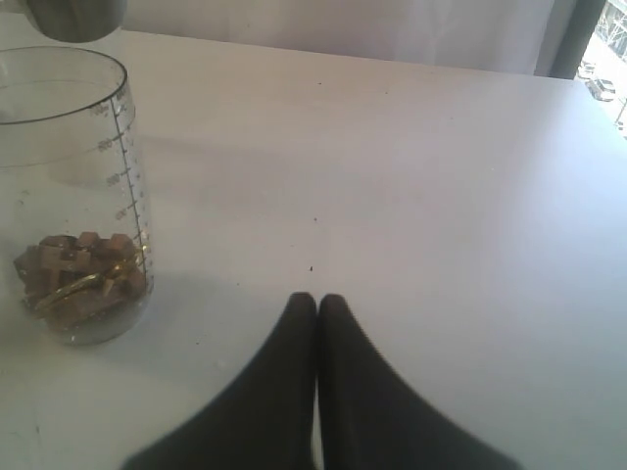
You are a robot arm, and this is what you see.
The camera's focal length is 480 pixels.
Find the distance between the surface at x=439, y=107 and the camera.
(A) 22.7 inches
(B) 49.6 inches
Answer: (A)
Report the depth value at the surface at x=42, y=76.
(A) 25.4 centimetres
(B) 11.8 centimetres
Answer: (A)
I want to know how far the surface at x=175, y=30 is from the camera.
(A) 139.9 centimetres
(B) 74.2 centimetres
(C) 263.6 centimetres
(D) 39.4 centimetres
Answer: (B)
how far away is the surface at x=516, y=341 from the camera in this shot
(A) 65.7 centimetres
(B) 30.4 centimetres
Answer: (B)
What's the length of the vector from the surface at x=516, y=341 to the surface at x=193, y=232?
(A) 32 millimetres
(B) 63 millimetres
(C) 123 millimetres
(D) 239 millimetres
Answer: (D)
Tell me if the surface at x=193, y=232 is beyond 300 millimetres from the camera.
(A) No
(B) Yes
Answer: (B)
